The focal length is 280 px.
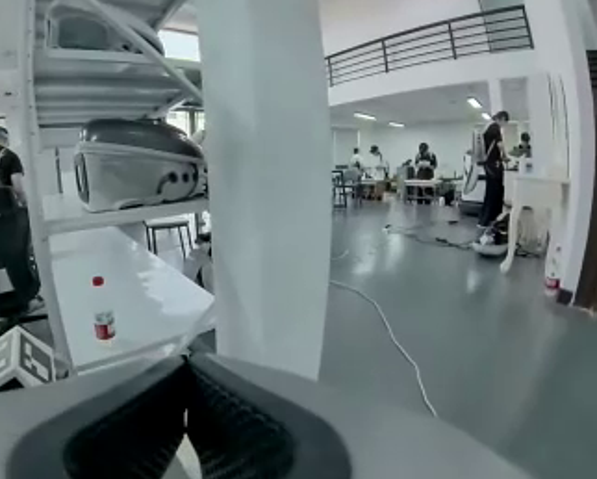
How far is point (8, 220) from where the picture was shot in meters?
1.039

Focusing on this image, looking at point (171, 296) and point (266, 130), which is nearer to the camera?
point (266, 130)

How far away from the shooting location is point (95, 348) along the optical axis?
1.995ft

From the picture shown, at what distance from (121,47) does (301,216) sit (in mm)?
657

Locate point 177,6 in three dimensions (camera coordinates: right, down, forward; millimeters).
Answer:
(-452, -1063, 953)

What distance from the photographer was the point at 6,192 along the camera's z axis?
1015 mm

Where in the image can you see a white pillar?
(251, 127)

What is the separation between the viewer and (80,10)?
1.456 ft

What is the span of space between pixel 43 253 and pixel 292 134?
1.907 ft

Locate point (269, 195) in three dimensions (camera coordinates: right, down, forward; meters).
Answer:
(-0.054, -0.085, 0.551)

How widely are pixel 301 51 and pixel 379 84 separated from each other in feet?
21.900

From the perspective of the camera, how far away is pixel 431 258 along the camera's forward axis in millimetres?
2755

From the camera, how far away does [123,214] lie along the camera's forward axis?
562mm

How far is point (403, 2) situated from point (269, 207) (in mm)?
6633

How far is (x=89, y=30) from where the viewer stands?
1.569ft

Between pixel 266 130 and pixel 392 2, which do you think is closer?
pixel 266 130

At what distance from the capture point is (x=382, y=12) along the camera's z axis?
5174mm

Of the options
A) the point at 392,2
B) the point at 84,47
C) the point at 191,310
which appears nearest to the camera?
the point at 84,47
